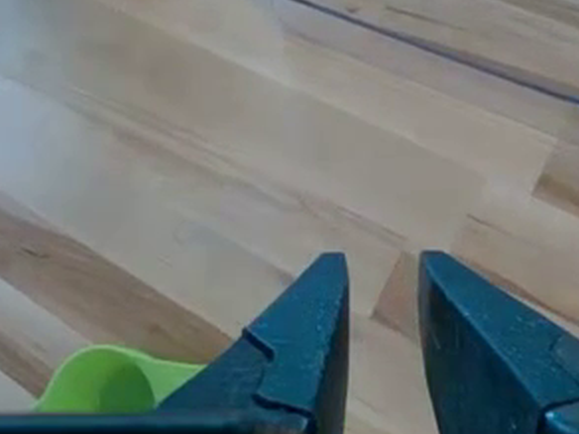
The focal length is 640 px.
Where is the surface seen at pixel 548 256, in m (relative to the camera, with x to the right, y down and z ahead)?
(0.125, 0.019, 0.304)

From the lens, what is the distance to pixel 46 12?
16.64 inches

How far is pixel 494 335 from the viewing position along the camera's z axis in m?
0.074

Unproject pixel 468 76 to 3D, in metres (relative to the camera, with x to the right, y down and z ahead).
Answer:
(0.094, -0.074, 0.327)

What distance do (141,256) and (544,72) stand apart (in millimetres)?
241

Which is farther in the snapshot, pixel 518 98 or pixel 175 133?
pixel 175 133

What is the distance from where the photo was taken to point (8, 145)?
0.417 m

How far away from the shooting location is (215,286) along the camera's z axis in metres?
0.358

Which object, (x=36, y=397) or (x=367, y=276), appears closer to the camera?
(x=367, y=276)

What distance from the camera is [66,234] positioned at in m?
0.393

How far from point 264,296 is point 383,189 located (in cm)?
8.5

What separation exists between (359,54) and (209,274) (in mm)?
147

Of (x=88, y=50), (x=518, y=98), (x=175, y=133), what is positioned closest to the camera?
(x=518, y=98)

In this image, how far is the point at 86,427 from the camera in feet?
0.119

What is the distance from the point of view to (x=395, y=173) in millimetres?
333

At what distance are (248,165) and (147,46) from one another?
105 millimetres

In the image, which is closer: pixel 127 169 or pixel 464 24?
pixel 464 24

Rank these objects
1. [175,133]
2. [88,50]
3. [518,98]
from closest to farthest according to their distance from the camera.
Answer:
[518,98] → [175,133] → [88,50]

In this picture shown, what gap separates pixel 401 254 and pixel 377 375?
0.200ft

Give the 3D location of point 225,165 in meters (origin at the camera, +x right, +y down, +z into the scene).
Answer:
(-0.036, -0.030, 0.366)

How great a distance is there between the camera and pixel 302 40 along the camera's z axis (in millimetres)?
360

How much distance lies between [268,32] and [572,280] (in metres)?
0.212

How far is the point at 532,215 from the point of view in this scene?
30.8 centimetres
